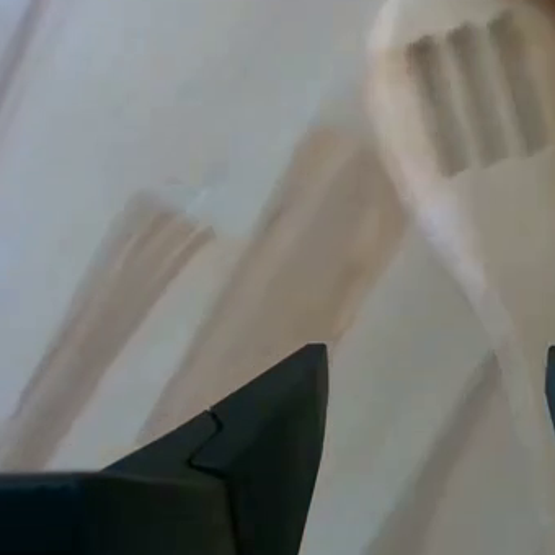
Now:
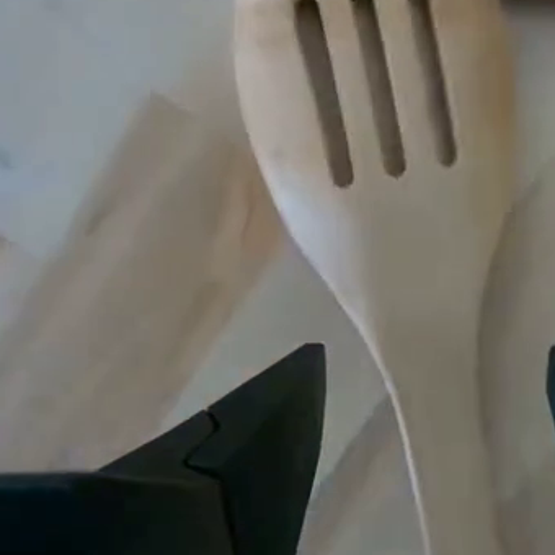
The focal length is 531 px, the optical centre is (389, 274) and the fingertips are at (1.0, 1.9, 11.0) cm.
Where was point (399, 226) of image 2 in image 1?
[493, 206]
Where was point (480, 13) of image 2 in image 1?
[546, 40]
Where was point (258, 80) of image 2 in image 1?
[385, 108]
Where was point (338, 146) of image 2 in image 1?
[444, 149]
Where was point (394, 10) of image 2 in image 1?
[482, 45]
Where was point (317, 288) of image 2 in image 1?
[434, 258]
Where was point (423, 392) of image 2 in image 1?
[523, 343]
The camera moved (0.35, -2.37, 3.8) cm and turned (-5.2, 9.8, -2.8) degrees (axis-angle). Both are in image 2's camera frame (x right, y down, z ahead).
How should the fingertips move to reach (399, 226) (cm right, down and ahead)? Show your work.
Same point in image 1: (493, 206)
Lens distortion: small
With the camera's turn undone = (493, 206) rotated by (5.2, -9.8, 2.8) degrees = (406, 161)
Disparity in y = 161 - 226 = -65 px
Pixels from centre = 161 - 274 = -113 px
Depth = (focal length · move down - pixels from centre · move ahead) / disparity = (531 · (-2.37) - (-113) · 3.8) / (-65) = (-1258.47 - (-429.4)) / (-65) = -829.07 / (-65) = 12.8 cm
Right of the camera = (x - centre x) · depth / focal length = (399 - 389) · 12.8 / 531 = 0.2 cm
Down from the camera = (y - centre y) · depth / focal length = (226 - 274) · 12.8 / 531 = -1.2 cm
From the fingertips = (right, down, depth) - fingertips = (0.2, -1.2, 12.8) - (1.0, 1.9, 11.0) = (-0.8, -3.1, 1.8) cm
If I closed now, would that point be between the fingertips? no
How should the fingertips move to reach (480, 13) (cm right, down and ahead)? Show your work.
Same point in image 1: (546, 40)
Lens distortion: small, but the parallax is too slight for a reliable depth
Depth ≈ 11.9 cm
Right of the camera = (x - centre x) · depth / focal length = (480 - 389) · 11.9 / 531 = 2.0 cm
Down from the camera = (y - centre y) · depth / focal length = (13 - 274) · 11.9 / 531 = -5.8 cm
From the fingertips = (right, down, depth) - fingertips = (2.0, -5.8, 11.9) - (1.0, 1.9, 11.0) = (1.0, -7.7, 0.9) cm
If I closed now, would that point be between the fingertips? no
